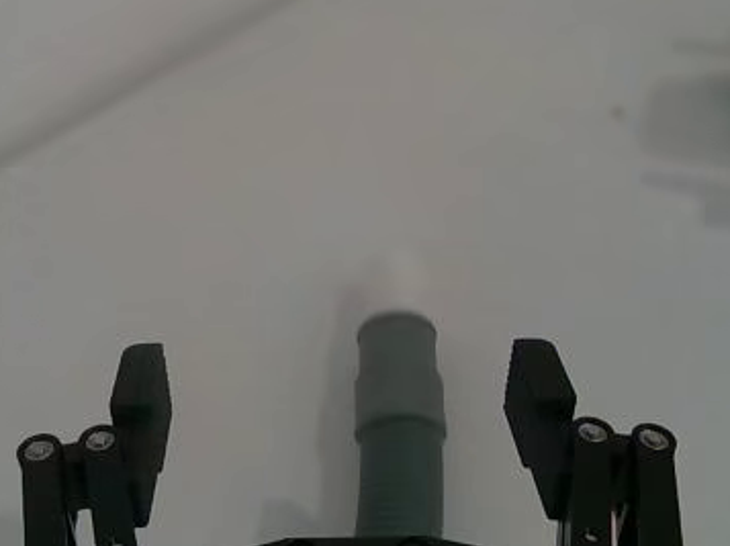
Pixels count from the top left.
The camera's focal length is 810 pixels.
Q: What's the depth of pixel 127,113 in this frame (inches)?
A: 13.5
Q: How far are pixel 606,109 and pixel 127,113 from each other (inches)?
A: 8.1
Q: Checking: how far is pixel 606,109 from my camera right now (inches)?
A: 13.8
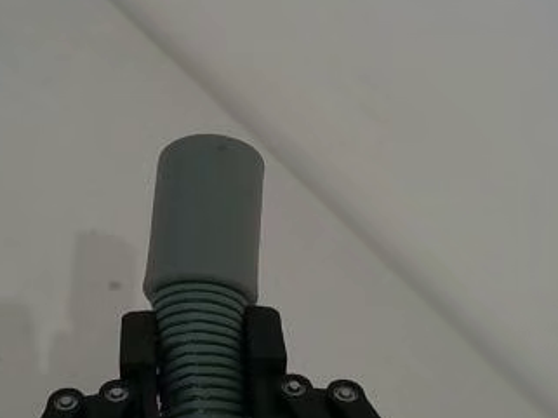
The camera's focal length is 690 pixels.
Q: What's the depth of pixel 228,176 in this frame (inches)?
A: 7.1
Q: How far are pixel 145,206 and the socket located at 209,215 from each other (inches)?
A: 4.8
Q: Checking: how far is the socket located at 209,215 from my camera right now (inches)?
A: 6.9
